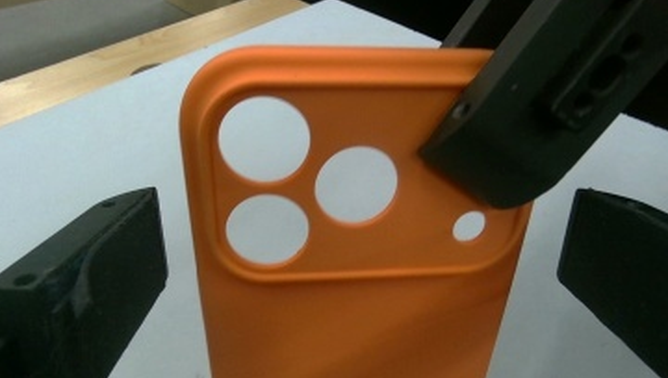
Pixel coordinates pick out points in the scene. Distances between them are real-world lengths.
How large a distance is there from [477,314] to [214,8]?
2.05 metres

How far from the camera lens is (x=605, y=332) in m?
0.22

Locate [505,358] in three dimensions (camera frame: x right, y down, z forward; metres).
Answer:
(0.088, 0.087, 0.206)

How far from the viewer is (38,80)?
36.9cm

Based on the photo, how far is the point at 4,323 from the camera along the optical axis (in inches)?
2.54

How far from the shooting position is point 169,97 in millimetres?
334

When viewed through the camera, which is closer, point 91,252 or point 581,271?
point 91,252

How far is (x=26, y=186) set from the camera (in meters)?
0.25

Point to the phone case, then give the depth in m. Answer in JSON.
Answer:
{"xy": [353, 327], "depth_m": 0.075}

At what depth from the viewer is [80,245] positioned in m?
0.08

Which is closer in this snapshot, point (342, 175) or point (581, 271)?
point (581, 271)

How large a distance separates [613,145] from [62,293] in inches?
15.49

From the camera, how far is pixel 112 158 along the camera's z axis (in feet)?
0.91

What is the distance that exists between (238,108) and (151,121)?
0.226ft

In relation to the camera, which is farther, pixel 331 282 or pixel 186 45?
pixel 186 45

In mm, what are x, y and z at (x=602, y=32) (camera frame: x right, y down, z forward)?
(34, -20, 53)

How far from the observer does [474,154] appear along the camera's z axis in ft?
0.19

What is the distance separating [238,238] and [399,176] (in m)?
0.19
